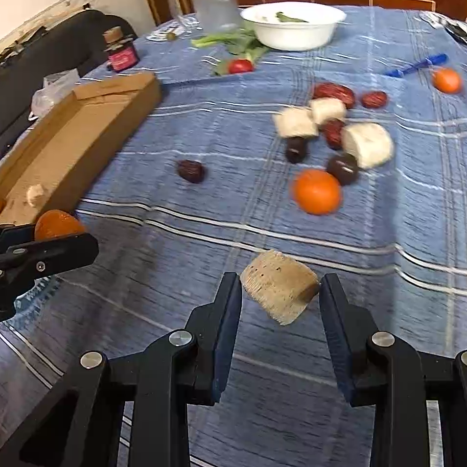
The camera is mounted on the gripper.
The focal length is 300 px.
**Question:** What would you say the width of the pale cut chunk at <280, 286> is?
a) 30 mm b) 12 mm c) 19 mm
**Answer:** a

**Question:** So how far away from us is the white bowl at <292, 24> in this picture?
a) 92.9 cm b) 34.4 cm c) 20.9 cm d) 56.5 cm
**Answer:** b

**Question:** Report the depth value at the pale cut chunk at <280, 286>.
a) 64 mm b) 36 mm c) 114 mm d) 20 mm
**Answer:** c

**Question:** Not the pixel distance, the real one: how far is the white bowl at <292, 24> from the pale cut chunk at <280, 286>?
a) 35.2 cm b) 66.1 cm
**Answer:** a

